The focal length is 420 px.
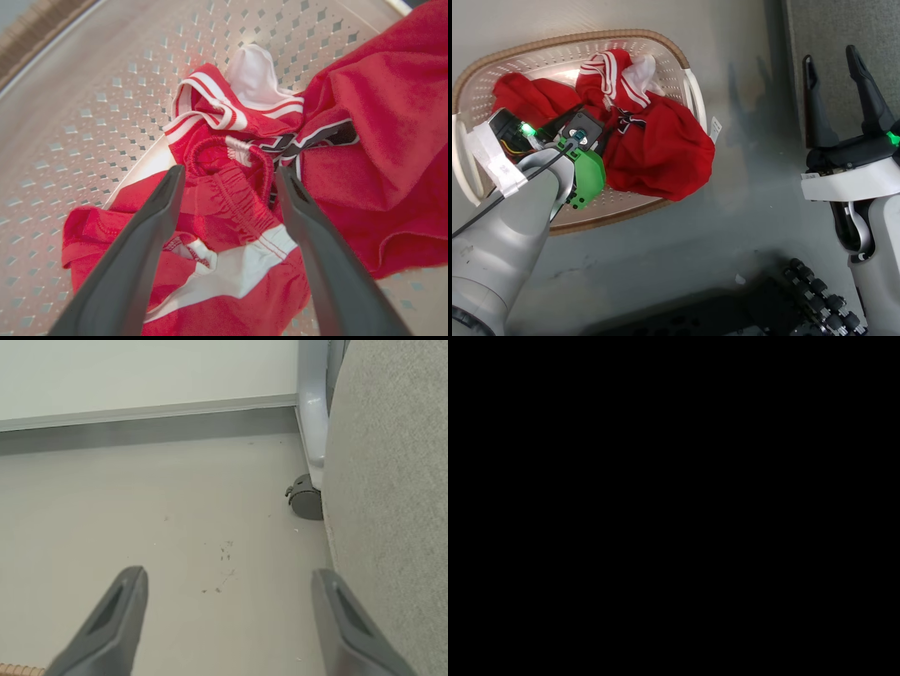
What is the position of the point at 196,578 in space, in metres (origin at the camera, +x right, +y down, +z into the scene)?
(-0.034, 0.088, 0.506)

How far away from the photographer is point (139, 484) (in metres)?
0.644

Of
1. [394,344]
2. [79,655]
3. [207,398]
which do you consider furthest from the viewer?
[207,398]

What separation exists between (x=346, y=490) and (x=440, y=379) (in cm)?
11.7

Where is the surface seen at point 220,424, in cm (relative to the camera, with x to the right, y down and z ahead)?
(-0.6, -14.3, 73.1)

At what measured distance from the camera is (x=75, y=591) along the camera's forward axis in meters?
0.509

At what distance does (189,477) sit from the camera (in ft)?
2.111

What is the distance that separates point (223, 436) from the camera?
70.8 centimetres

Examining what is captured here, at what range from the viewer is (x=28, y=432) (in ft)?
2.561

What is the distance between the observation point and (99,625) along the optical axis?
0.285 ft

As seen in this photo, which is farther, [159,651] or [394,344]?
[159,651]

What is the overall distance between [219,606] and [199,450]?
30.6 cm

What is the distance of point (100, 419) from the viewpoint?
2.215 feet

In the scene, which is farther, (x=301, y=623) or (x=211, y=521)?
(x=211, y=521)

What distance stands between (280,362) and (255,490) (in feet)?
0.608

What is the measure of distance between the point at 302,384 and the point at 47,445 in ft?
1.503

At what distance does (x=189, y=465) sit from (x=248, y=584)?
24.8cm

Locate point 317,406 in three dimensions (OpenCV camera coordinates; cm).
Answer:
(13.2, -14.1, 60.2)

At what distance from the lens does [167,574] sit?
0.515m

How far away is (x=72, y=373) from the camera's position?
622mm

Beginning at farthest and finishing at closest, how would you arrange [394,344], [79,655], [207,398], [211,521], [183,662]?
[207,398] > [211,521] > [183,662] > [394,344] > [79,655]

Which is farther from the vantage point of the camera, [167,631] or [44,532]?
[44,532]

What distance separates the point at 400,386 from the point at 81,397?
533mm
